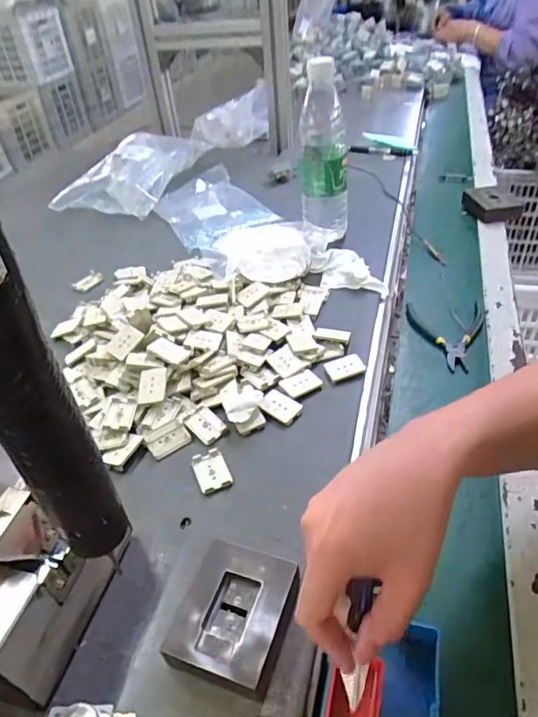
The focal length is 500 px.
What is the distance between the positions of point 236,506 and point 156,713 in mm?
147

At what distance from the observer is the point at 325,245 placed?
0.731 meters

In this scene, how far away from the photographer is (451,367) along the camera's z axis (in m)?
0.561

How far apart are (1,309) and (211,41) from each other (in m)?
0.977

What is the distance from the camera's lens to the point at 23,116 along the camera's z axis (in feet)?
6.644

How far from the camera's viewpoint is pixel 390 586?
0.878 ft

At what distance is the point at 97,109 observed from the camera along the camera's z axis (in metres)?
2.316

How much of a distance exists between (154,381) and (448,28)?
1974 mm

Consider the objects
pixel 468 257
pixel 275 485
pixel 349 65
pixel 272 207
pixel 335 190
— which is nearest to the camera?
pixel 275 485

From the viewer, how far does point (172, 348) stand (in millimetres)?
518

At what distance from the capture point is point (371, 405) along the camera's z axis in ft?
1.736

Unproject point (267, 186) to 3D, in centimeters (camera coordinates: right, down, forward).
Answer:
(-0.2, -30.0, 88.1)

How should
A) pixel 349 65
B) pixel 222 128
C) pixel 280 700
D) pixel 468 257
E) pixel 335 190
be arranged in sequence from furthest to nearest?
pixel 349 65 → pixel 222 128 → pixel 468 257 → pixel 335 190 → pixel 280 700

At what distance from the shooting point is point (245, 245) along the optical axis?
24.93 inches

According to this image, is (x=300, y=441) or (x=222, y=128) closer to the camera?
(x=300, y=441)

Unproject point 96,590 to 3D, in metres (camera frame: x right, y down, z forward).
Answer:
(-0.120, 0.162, 0.352)

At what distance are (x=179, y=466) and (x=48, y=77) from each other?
2287 mm

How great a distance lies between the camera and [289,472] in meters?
0.434

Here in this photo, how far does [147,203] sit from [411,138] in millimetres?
1074

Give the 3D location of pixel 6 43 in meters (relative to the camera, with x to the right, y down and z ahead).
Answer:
(-1.041, -1.248, 1.999)

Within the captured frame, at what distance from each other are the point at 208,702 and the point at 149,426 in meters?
0.235

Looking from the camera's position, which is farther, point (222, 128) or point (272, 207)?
point (222, 128)

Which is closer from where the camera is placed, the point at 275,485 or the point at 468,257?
the point at 275,485
